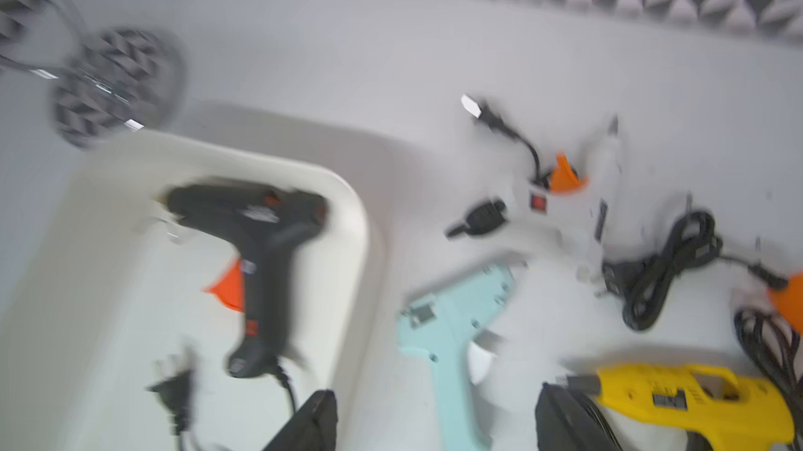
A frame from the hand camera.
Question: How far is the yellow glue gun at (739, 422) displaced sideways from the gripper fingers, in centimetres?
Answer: Approximately 20.1cm to the right.

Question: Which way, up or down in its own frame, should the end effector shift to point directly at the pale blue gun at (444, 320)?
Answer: Move the gripper down.

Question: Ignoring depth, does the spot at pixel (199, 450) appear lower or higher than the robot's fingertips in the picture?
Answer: In the picture, the spot at pixel (199, 450) appears lower than the robot's fingertips.

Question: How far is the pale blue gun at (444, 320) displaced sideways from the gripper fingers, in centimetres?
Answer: Approximately 3.1cm to the right.

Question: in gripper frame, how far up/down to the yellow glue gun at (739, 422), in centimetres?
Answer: It's 10.0cm down in the gripper's frame.

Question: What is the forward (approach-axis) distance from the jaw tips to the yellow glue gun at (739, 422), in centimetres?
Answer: Close to 5.5cm.

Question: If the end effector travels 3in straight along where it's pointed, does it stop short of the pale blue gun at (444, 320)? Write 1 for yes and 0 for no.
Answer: 1

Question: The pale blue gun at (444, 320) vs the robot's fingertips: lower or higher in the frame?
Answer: In the frame, the pale blue gun at (444, 320) appears higher than the robot's fingertips.

